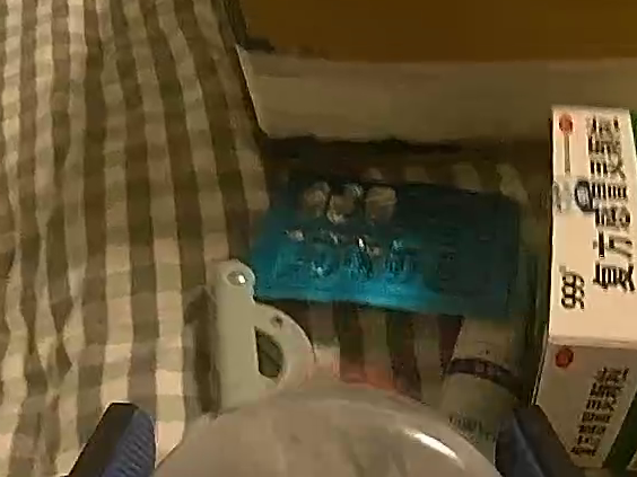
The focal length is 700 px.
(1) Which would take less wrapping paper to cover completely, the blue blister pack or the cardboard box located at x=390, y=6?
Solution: the blue blister pack
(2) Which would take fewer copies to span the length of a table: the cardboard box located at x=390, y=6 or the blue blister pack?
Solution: the cardboard box
